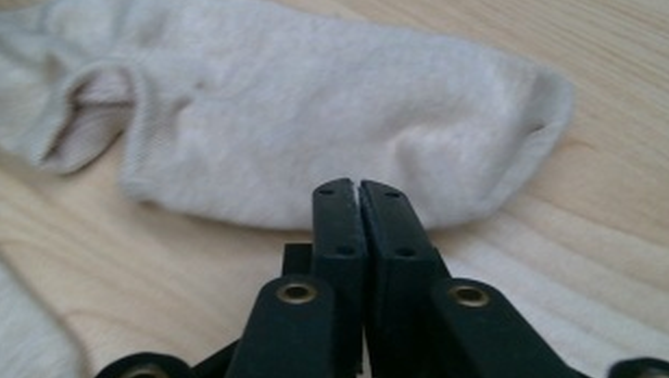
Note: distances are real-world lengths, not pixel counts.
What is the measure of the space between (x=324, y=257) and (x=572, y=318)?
7.4cm

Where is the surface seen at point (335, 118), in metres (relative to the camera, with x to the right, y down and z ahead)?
(0.000, -0.018, 0.124)

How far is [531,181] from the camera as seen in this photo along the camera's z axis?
0.130m

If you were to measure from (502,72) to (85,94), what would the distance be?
0.114 metres

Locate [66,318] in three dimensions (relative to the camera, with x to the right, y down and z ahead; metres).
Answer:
(-0.064, 0.031, 0.108)

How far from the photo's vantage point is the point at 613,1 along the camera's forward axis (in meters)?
0.173

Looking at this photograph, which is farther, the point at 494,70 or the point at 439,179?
the point at 494,70

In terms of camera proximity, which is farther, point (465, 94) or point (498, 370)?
point (465, 94)

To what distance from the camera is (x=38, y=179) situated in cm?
12.6

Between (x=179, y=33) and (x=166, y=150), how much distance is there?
0.049 metres

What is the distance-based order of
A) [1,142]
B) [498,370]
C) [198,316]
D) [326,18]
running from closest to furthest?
[498,370], [198,316], [1,142], [326,18]

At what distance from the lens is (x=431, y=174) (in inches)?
4.50

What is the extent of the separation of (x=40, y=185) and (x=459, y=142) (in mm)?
113

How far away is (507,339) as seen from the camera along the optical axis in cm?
6.2

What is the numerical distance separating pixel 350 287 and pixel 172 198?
6.0 centimetres

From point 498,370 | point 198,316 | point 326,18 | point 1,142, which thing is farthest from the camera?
point 326,18

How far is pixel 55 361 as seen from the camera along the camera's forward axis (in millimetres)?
103

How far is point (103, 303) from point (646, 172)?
151 mm

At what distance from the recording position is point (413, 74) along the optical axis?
13.2cm

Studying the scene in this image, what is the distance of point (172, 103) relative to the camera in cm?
12.3

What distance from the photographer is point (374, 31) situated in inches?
5.91

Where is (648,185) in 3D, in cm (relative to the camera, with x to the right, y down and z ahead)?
(8.8, -0.1, 13.5)

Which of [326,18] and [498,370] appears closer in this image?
[498,370]
